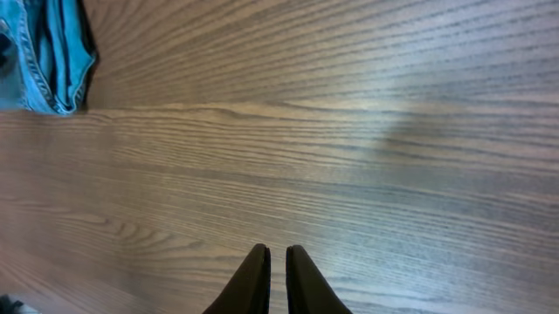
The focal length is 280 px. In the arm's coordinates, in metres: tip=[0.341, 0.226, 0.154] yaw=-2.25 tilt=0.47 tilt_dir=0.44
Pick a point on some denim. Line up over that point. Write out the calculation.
Denim: at (47, 56)
Going straight down, the gripper lands at: (358, 158)
Offset right in the image ≈ -0.402 m
Offset up in the image ≈ 0.098 m
Image right, in the arm's axes = (cos(yaw), sin(yaw)) = (cos(-2.25), sin(-2.25)) = (-0.628, -0.778)
Image up, in the arm's axes = (-sin(yaw), cos(yaw)) = (0.778, -0.628)
Move = offset right · image right + offset up · image up = -0.402 · (-0.628, -0.778) + 0.098 · (0.778, -0.628) = (0.329, 0.251) m
New position = tip + move = (0.341, 0.226) + (0.329, 0.251) = (0.670, 0.477) m
Length of the move = √(0.329² + 0.251²) = 0.414 m
Already lined up (within 0.02 m)? 0.414 ≥ 0.02, so no
